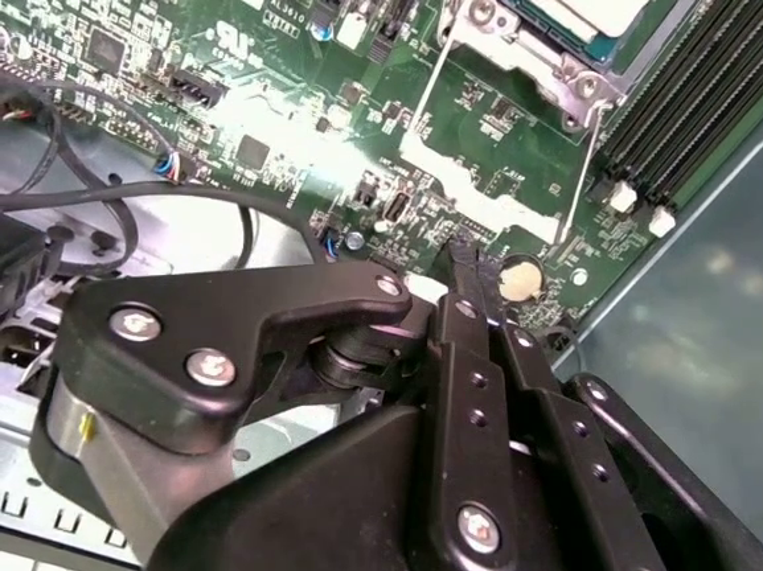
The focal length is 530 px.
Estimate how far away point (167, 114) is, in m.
0.20
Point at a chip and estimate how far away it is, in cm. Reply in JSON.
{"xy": [103, 53], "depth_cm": 18.4}
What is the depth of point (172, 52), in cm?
18.5
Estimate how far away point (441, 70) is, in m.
0.19
